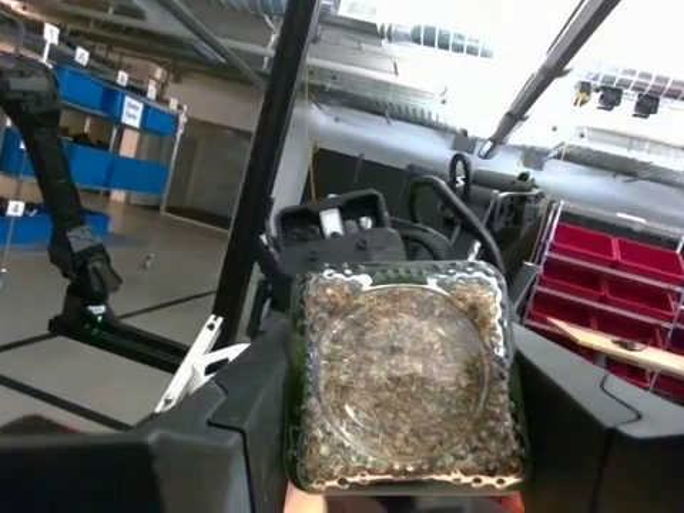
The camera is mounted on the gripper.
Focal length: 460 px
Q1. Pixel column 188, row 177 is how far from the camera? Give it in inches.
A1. 196.7

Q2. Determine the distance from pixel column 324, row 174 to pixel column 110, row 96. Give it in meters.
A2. 2.075

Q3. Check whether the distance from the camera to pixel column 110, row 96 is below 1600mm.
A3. no

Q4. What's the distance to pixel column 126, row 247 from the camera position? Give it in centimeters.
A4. 448.2

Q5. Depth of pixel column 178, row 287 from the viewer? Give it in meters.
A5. 3.940

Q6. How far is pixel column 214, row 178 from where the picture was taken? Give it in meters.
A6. 4.958

